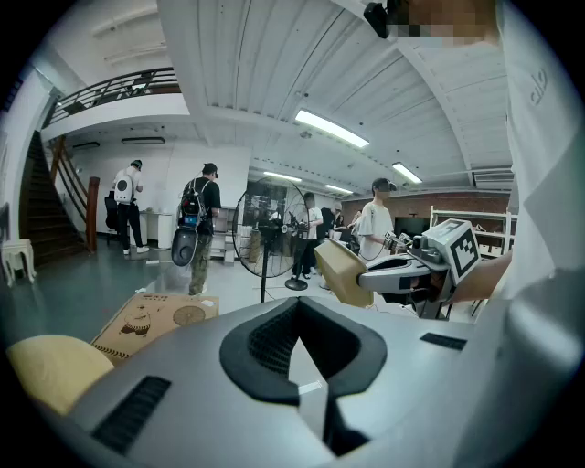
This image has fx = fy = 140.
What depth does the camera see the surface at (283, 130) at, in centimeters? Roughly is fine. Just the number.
224
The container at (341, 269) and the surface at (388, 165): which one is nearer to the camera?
container at (341, 269)
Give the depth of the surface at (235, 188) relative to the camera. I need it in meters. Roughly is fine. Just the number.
3.28
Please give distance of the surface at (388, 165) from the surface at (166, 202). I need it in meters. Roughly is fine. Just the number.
5.76
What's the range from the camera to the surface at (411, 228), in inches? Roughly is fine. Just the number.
143
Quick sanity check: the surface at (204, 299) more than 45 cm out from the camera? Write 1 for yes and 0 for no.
1
